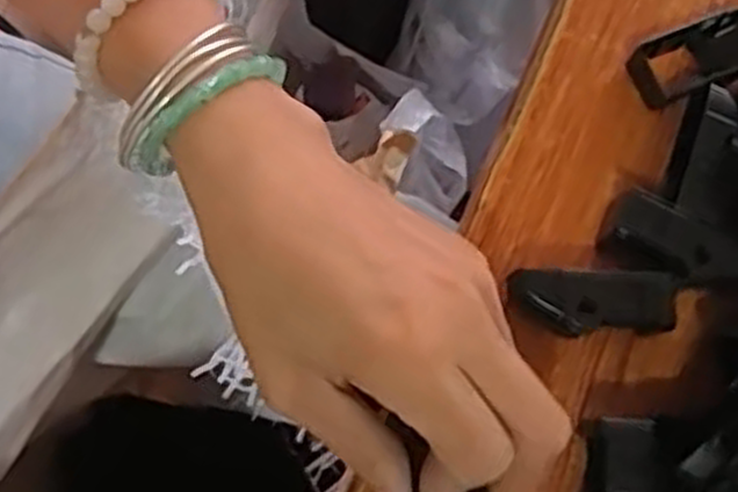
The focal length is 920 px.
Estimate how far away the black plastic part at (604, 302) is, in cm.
29.4
